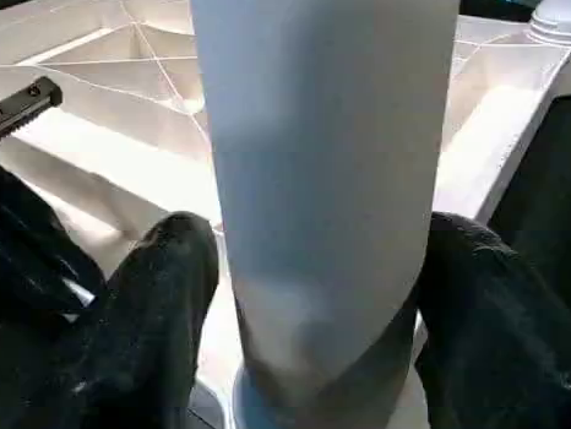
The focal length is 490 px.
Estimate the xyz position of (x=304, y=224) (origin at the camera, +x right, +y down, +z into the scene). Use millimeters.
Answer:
(2, 1, 64)

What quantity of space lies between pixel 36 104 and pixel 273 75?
0.249m

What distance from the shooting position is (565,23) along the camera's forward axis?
365 mm

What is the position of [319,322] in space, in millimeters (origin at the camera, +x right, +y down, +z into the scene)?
(5, 17, 74)

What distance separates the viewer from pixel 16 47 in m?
0.457

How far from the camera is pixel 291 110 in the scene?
5.6 cm

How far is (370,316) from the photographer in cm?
7.4

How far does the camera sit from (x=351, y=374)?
8.1cm

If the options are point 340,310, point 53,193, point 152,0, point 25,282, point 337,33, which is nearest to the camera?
point 337,33

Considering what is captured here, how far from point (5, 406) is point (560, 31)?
43.1cm

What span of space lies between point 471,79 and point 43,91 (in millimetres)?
293

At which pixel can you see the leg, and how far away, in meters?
(325, 118), 0.056 meters

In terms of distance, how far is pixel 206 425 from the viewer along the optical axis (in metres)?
0.181

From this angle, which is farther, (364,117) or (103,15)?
(103,15)

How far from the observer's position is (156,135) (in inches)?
13.07

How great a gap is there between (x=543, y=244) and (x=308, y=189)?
0.733ft

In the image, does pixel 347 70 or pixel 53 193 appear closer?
pixel 347 70

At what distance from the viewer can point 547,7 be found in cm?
37.3
